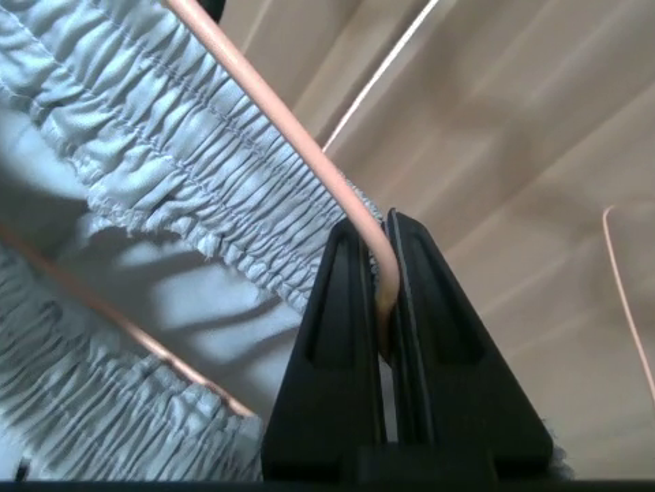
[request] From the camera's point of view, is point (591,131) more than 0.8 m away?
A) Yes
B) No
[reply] B) No
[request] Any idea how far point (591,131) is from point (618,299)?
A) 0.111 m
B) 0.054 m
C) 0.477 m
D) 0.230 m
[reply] D) 0.230 m
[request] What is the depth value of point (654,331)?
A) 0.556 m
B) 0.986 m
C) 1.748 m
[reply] A) 0.556 m
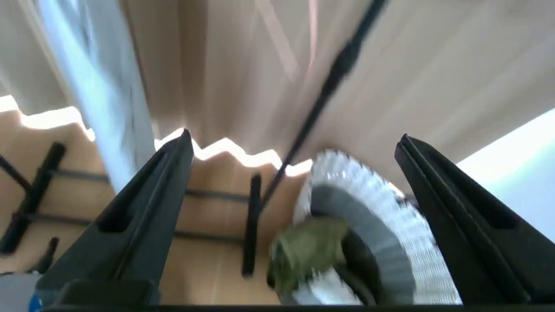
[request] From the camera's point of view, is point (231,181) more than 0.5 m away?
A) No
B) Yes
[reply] B) Yes
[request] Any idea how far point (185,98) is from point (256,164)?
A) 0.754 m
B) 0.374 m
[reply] B) 0.374 m
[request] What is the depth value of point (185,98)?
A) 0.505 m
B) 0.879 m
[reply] B) 0.879 m
